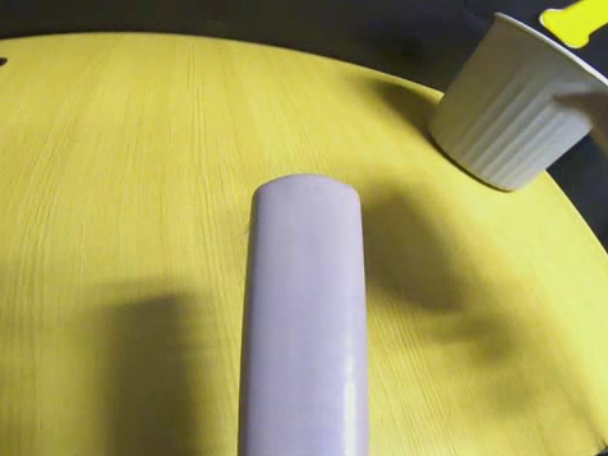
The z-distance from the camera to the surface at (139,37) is 54.6 cm.
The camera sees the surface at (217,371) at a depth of 22.8 cm.
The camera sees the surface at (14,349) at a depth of 19.0 cm.
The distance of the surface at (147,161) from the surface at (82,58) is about 28.9 cm.
